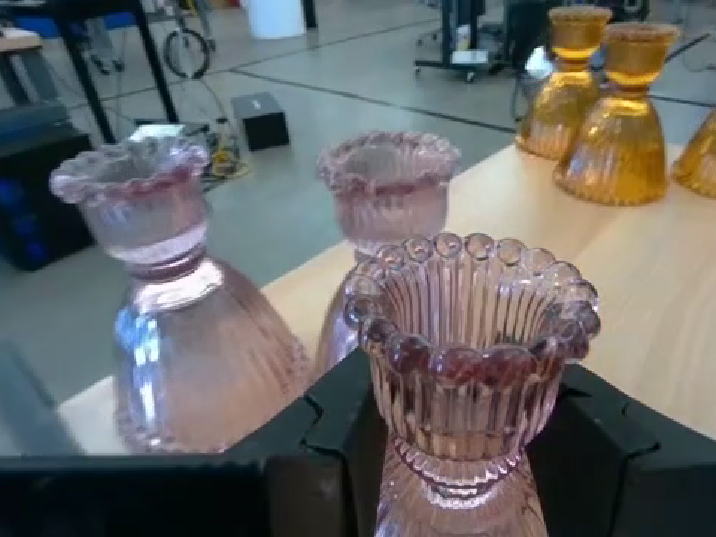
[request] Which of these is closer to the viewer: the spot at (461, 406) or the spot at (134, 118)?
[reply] The spot at (461, 406).
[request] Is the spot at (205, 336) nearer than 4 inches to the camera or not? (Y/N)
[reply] N.
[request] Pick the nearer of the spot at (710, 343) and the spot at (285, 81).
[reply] The spot at (710, 343).
